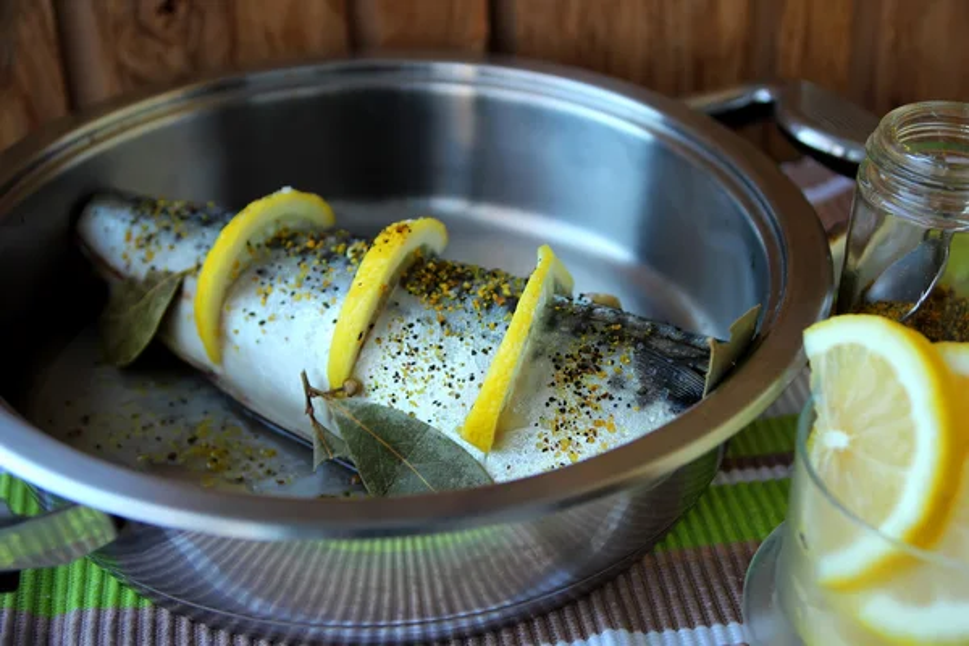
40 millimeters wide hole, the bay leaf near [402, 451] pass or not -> Yes.
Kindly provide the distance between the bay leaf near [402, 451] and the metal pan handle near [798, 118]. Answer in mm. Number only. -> 208
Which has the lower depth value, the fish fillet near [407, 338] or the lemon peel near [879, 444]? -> lemon peel
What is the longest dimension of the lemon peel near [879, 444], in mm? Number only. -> 68
